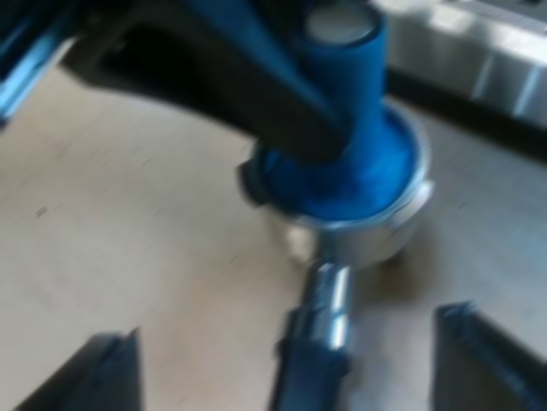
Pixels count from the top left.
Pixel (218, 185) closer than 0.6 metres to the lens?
yes
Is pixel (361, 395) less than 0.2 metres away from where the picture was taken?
no
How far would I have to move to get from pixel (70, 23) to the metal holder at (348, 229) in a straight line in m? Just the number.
0.104
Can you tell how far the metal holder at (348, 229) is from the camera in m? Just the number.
0.212
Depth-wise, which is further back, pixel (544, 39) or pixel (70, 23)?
pixel (544, 39)
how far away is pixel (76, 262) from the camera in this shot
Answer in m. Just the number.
0.293
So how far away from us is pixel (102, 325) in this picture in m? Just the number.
0.271
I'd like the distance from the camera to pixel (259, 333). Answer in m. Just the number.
0.261
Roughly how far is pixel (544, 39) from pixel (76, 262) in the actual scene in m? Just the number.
0.214
